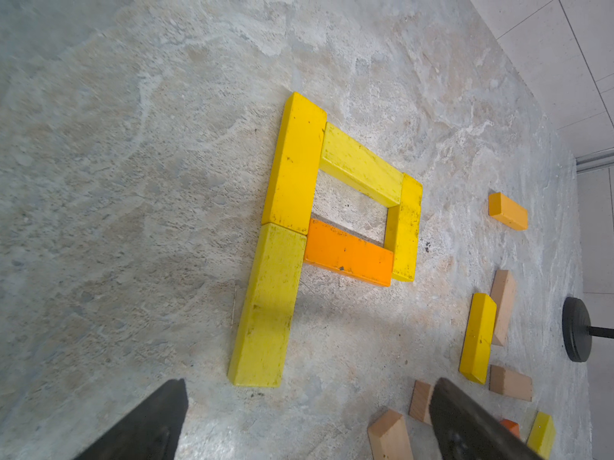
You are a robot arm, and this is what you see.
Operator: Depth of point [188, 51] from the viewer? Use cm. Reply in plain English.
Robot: The estimated depth of point [188, 51] from the camera is 16 cm.
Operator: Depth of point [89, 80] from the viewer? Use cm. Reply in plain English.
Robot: The estimated depth of point [89, 80] from the camera is 13 cm.
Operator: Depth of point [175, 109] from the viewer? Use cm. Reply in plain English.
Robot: The estimated depth of point [175, 109] from the camera is 15 cm.
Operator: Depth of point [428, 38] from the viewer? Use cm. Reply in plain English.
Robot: The estimated depth of point [428, 38] from the camera is 31 cm.
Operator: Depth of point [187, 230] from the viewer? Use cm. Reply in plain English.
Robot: The estimated depth of point [187, 230] from the camera is 14 cm.
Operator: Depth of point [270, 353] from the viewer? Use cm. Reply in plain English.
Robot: The estimated depth of point [270, 353] from the camera is 14 cm.
